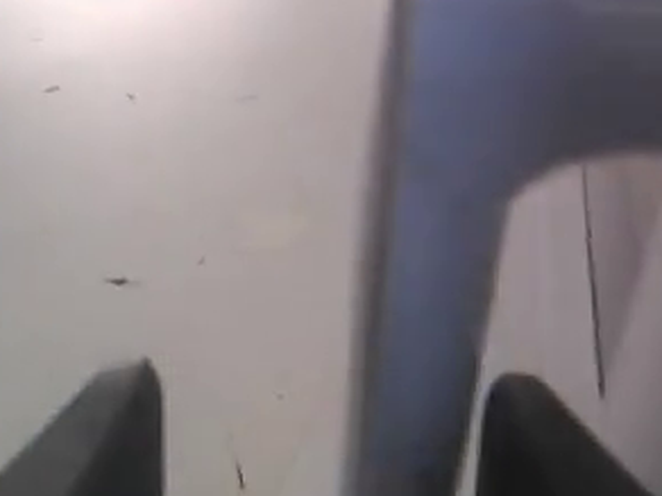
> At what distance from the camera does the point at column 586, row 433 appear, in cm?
10.4 cm
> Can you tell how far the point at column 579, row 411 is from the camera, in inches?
12.2 in
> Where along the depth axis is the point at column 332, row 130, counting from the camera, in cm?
40.2 cm
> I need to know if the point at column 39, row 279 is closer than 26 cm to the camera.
No
